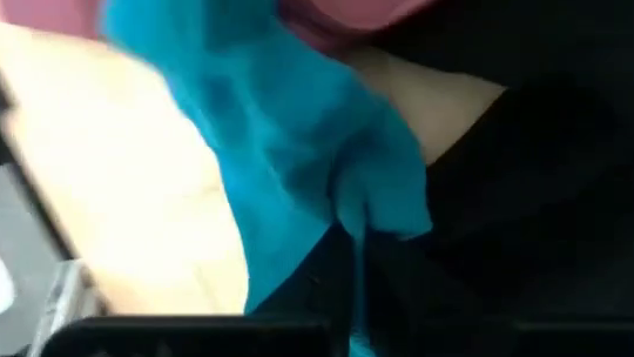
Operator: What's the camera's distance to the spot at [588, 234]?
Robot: 9.0 centimeters
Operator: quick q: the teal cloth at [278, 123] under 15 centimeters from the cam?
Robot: yep
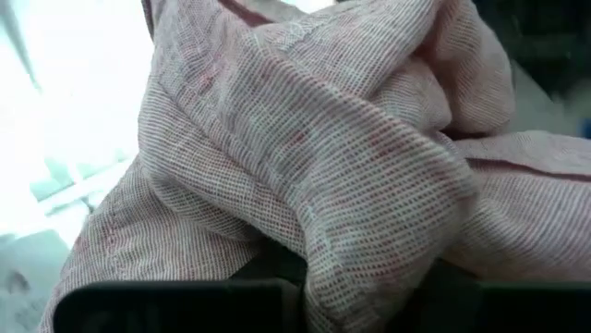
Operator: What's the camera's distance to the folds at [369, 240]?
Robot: 6.0 centimeters
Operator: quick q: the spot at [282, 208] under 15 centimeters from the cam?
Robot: yep
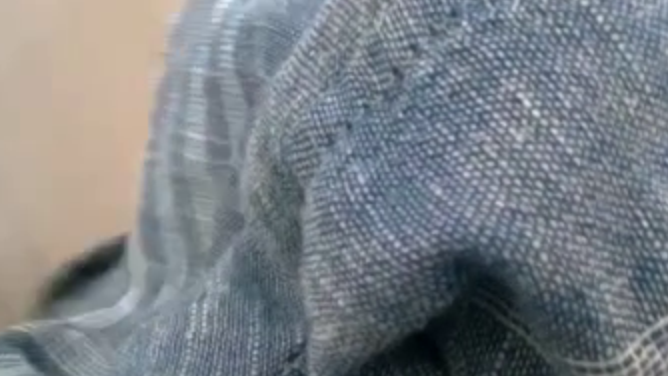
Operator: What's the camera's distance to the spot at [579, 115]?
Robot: 6.6 centimeters
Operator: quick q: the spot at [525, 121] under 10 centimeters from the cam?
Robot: yep
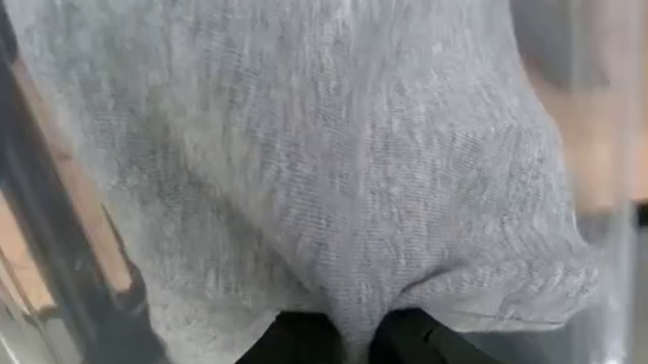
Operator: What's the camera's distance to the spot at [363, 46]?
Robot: 11.5 centimeters
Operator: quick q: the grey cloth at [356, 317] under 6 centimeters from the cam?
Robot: nope
